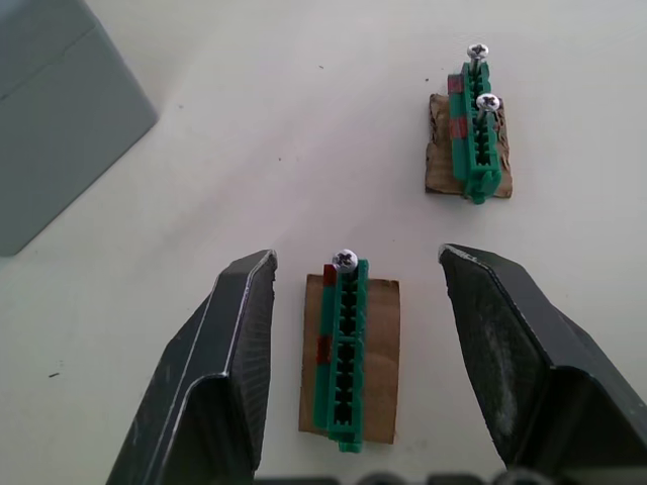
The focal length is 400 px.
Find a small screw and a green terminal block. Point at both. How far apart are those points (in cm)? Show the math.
Small screw: at (477, 51), depth ≈ 12.3 cm
Green terminal block: at (340, 344), depth ≈ 10.1 cm
Offset in the image plane ≈ 9.7 cm
Depth offset = 12.3 − 10.1 = 2.2 cm
Total distance = √(offset in the image plane² + depth offset²) = √(9.7² + 2.2²) = 9.9 cm
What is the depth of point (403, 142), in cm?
13.7
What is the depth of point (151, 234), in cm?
13.6
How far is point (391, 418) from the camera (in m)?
0.100
